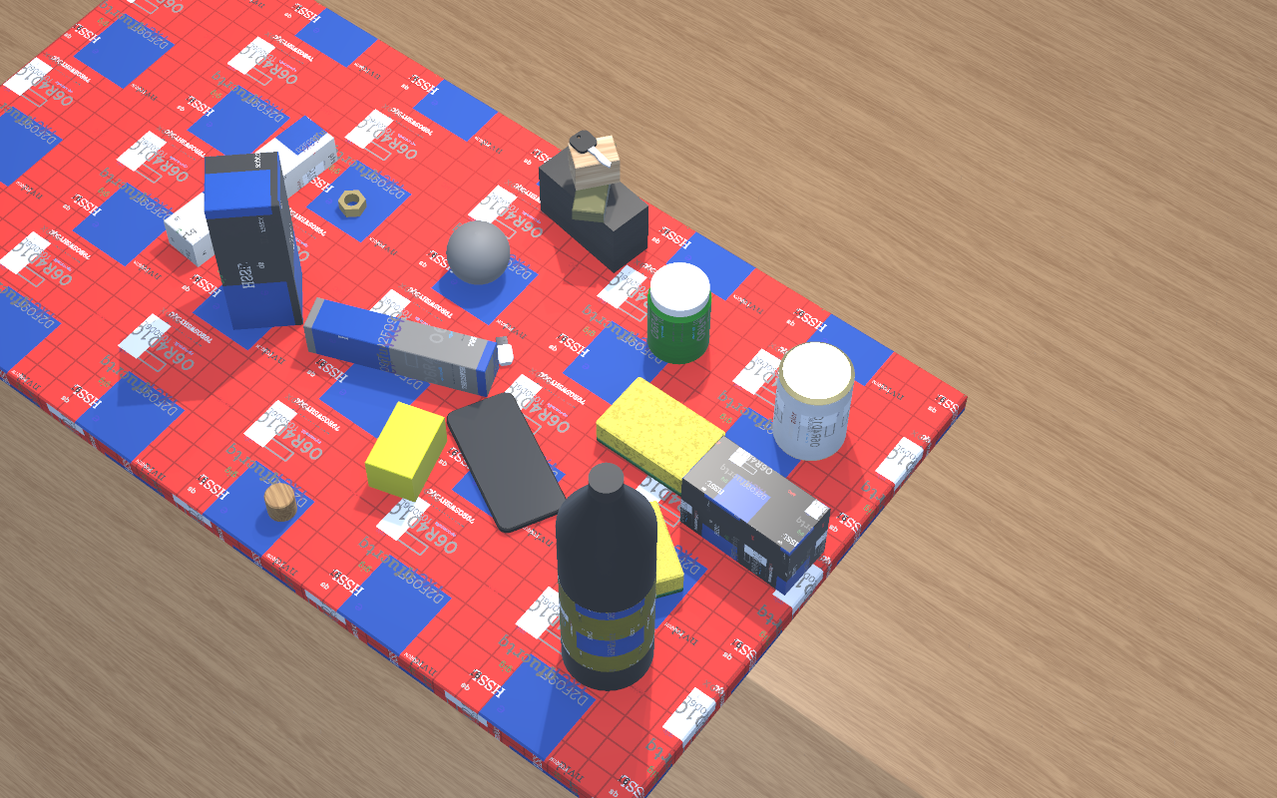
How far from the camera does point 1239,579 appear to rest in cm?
290.5

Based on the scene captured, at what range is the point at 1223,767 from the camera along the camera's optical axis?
2.761m

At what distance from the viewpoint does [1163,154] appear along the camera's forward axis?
3.292 m

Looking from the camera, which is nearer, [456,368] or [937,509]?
[456,368]

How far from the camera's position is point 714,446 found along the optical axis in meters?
2.168

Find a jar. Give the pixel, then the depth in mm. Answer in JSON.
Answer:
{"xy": [678, 313], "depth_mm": 2242}

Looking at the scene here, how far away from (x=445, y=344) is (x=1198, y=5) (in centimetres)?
167.0

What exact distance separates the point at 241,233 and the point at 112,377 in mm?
227

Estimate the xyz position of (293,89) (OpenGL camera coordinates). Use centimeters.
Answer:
(-38.4, 34.5, -252.0)

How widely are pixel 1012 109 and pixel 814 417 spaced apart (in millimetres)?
1292

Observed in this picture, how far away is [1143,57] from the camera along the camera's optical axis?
3.394 m

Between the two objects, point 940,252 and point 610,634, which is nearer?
point 610,634

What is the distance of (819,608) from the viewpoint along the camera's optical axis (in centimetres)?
287.7

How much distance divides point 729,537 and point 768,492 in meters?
0.062

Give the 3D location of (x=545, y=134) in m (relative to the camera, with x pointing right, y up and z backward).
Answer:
(-0.136, 0.387, -3.304)

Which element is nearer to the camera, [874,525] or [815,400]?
[815,400]

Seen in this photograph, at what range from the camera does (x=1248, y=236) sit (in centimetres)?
320.9

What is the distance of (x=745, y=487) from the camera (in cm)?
214.3
